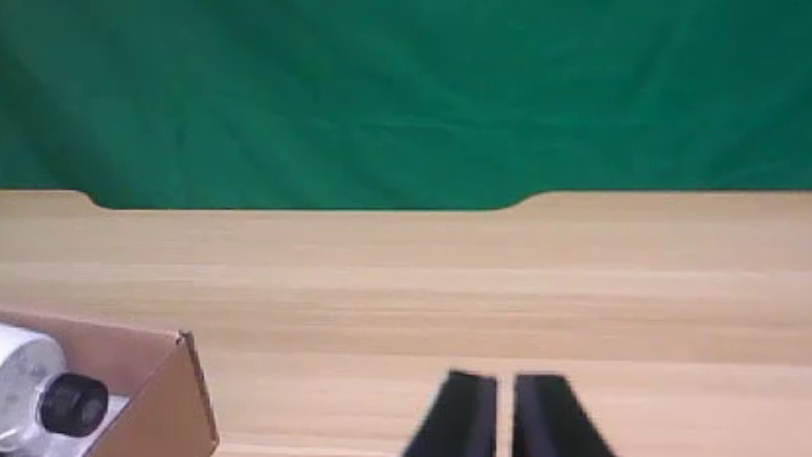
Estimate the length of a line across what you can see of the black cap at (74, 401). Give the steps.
Actual size ≈ 2.8 cm
Edge pixels: (67, 433), (80, 376)
Size in pixels = √((80 - 67)² + (433 - 376)²) = 58 px
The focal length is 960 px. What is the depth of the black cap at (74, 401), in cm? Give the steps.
Distance from the camera = focal length · actual size / size in pixels = 960 · 2.8 / 58 = 46.3 cm
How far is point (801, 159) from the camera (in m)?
1.021
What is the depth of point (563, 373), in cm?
57.0
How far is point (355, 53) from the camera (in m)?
1.002
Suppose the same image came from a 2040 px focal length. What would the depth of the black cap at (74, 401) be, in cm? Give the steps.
Distance from the camera = focal length · actual size / size in pixels = 2040 · 2.8 / 58 = 98.5 cm
